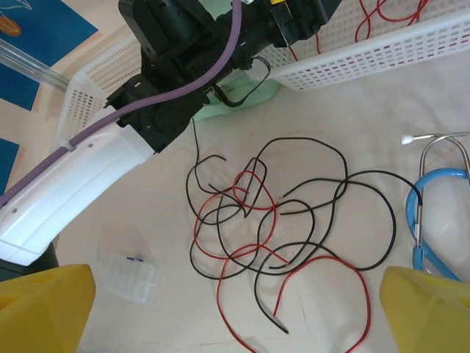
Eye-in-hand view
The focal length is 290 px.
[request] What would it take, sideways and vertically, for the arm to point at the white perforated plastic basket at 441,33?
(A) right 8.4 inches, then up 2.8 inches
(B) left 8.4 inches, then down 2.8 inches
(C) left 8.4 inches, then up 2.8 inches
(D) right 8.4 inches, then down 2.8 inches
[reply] (A) right 8.4 inches, then up 2.8 inches
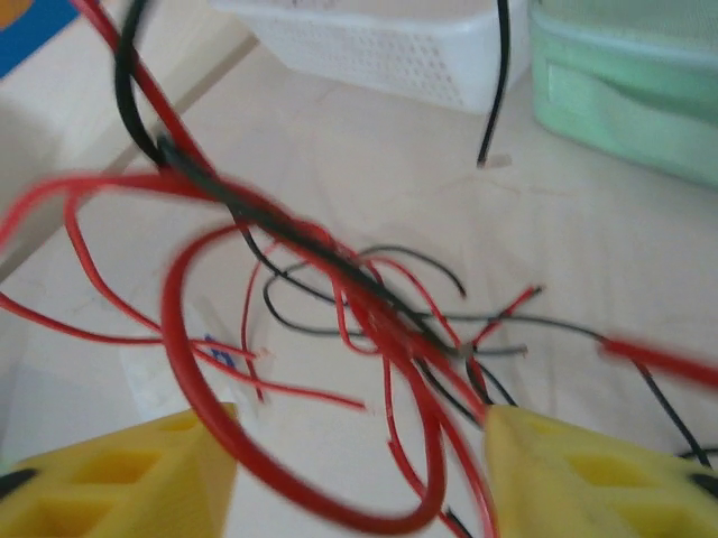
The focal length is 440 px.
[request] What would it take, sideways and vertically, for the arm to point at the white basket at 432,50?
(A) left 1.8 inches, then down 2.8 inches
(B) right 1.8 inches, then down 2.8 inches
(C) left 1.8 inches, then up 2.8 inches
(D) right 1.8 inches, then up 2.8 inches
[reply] (D) right 1.8 inches, then up 2.8 inches
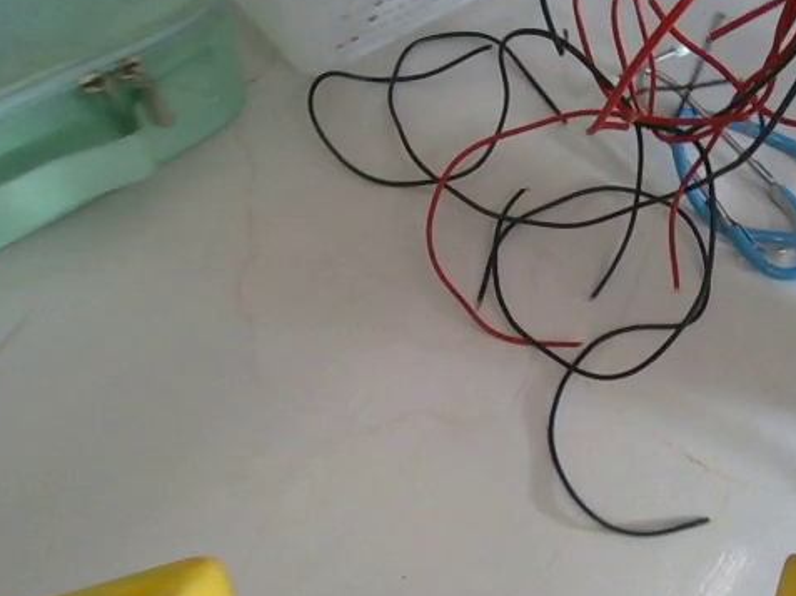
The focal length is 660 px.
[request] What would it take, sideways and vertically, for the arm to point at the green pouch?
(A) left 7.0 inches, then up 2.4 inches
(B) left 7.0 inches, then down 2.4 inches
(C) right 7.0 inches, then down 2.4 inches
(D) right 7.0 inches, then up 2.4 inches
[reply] (A) left 7.0 inches, then up 2.4 inches
